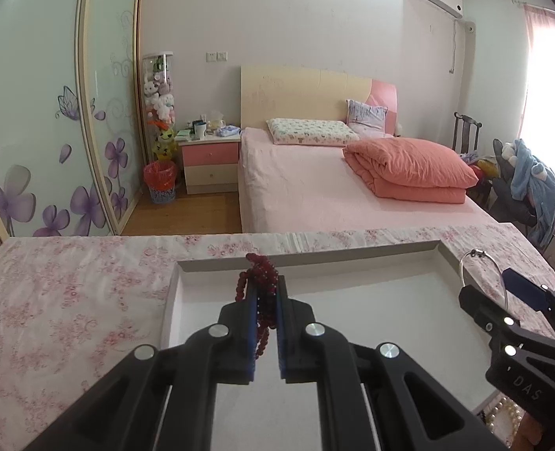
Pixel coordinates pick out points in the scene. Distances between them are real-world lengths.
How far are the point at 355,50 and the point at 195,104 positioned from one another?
5.047ft

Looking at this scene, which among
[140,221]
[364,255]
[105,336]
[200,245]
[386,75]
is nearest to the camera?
[105,336]

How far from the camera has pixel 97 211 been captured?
1162 millimetres

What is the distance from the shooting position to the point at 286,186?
1.121 metres

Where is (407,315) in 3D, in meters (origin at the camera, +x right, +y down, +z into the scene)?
(0.137, 0.094, 0.216)

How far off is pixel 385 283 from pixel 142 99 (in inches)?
83.11

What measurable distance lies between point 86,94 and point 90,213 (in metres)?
0.681

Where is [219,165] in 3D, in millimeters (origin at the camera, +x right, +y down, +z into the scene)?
(-441, -458, 1775)

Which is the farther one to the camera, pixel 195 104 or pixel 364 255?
pixel 195 104

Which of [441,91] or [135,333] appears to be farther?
[441,91]

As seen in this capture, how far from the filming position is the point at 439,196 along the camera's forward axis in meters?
1.079

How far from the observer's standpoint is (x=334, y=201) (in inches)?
40.72

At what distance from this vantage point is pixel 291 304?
0.095 metres

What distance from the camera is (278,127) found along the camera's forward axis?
5.460ft

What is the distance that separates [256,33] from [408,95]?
1.639 meters

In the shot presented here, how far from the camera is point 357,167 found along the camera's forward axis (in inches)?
51.97

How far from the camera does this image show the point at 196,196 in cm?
186.5

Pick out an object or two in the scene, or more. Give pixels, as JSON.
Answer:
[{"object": "dark red bead strand", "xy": [263, 283]}]
